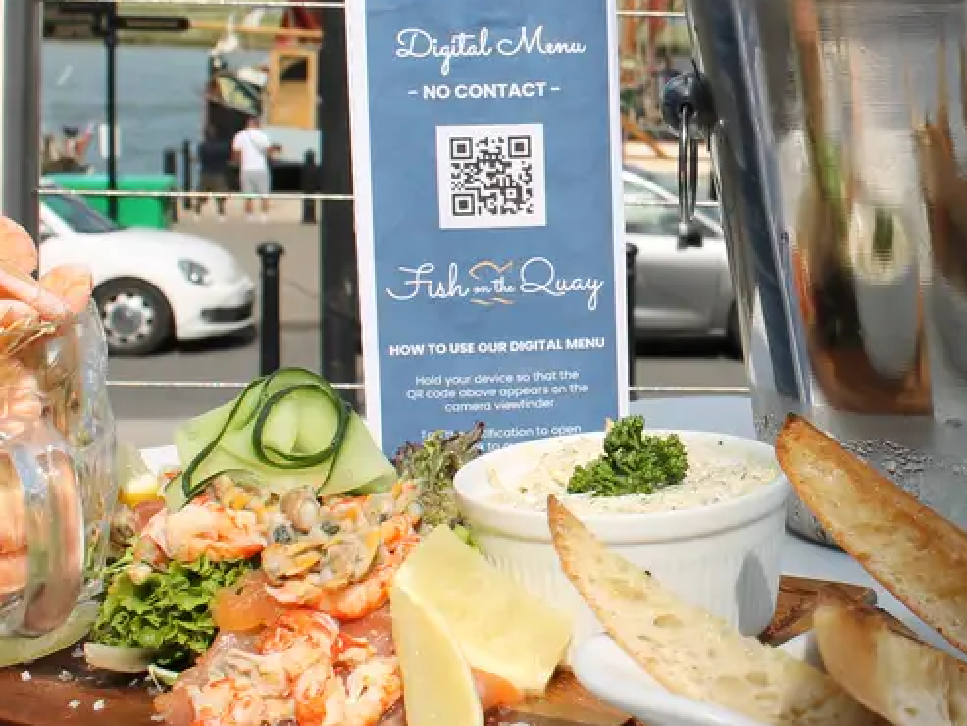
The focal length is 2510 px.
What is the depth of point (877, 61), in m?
0.81
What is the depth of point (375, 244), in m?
1.00
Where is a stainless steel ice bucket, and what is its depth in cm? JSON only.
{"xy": [918, 248], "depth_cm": 82.6}
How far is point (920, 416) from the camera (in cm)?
84.1
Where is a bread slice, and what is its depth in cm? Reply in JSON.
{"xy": [813, 699], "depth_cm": 60.0}
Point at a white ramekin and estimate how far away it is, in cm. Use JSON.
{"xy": [656, 542], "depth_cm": 73.4}
